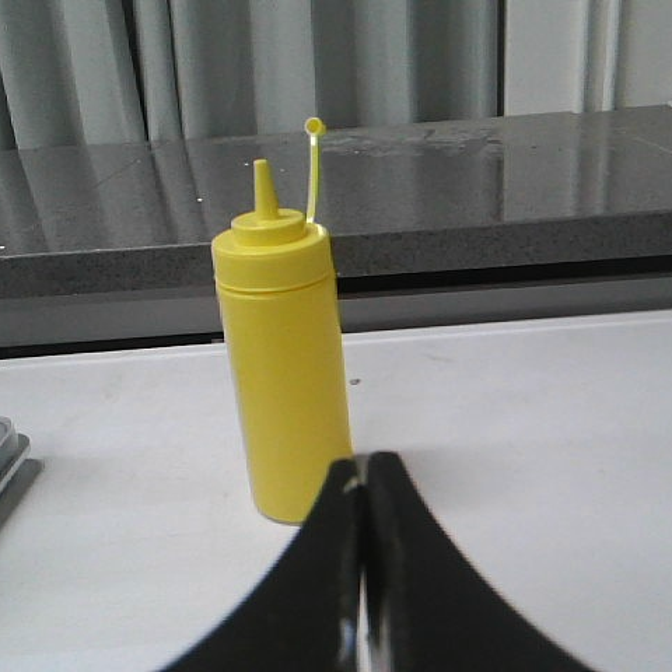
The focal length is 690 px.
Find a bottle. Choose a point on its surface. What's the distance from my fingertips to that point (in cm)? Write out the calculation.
Where the fingertips would meet: pixel (381, 509), depth ≈ 11.7 cm
Bottle: pixel (276, 283), depth ≈ 33.4 cm
Ahead = object depth - fingertip depth = 33.4 - 11.7 = 21.7 cm
Right of the fingertips ≈ -4.5 cm
Down from the fingertips ≈ -5.0 cm
Distance = √(ahead² + right² + down²) = √(21.7² + (-4.5)² + (-5.0)²) = 22.7 cm
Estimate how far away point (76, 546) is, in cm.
39.0
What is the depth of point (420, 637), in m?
0.066
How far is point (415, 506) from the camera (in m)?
0.094
